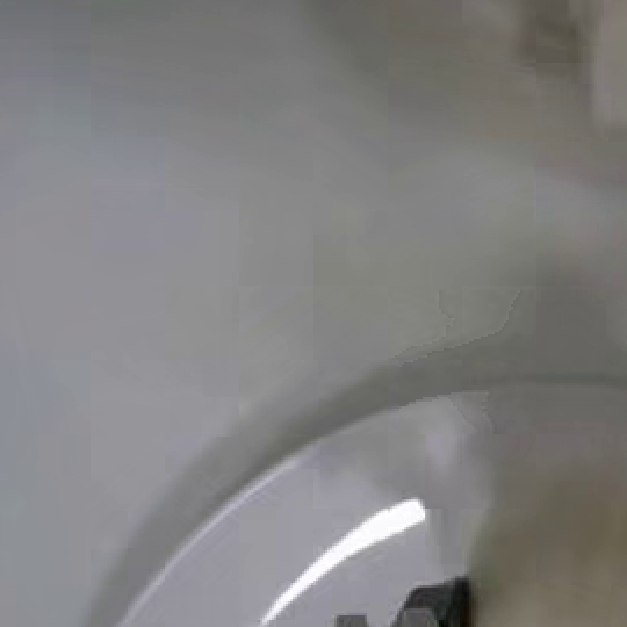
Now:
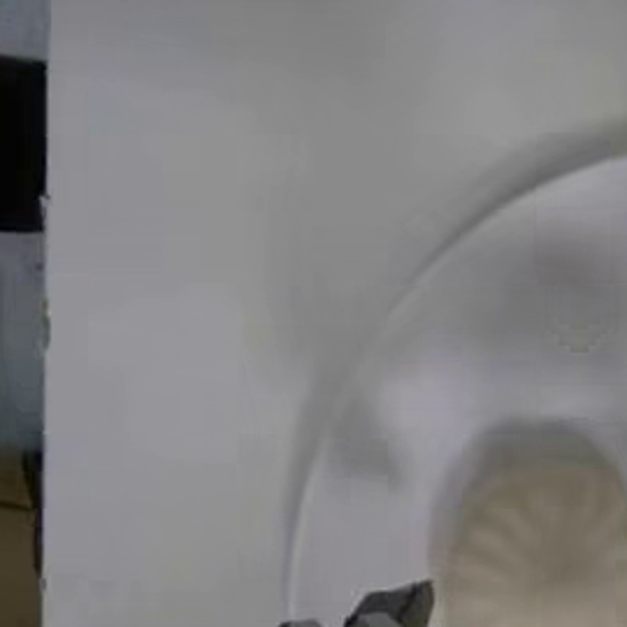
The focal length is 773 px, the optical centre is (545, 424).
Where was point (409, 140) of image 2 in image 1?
[196, 365]
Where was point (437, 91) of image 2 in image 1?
[229, 311]
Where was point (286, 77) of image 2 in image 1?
[62, 299]
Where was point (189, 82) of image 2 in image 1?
out of view
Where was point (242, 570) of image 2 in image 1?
out of view
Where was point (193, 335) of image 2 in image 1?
out of view
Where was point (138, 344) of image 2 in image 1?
out of view
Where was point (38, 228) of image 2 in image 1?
out of view
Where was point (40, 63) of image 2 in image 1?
out of view
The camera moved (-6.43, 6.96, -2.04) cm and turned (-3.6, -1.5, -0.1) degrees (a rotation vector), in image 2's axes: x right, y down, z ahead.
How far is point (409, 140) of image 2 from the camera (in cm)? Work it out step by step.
Same point in image 1: (196, 365)
Lens distortion: small
With the camera's turn undone = (196, 365) rotated by (3.6, 1.5, 0.1) degrees = (218, 316)
Shift in x = 218 - 409 = -191 px
Pixels from centre = 218 - 545 = -327 px
Depth = (focal length · move right - pixels from centre · move ahead) / shift = (773 · (-6.43) - (-327) · (-2.04)) / (-191) = (-4970.39 - 667.08) / (-191) = -5637.47 / (-191) = 29.5 cm
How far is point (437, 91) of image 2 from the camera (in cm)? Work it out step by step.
Same point in image 1: (229, 311)
Lens distortion: small
With the camera's turn undone = (229, 311) rotated by (3.6, 1.5, 0.1) degrees = (249, 262)
Shift in x = 249 - 437 = -188 px
Pixels from centre = 249 - 545 = -296 px
Depth = (focal length · move right - pixels from centre · move ahead) / shift = (773 · (-6.43) - (-296) · (-2.04)) / (-188) = (-4970.39 - 603.84) / (-188) = -5574.23 / (-188) = 29.7 cm
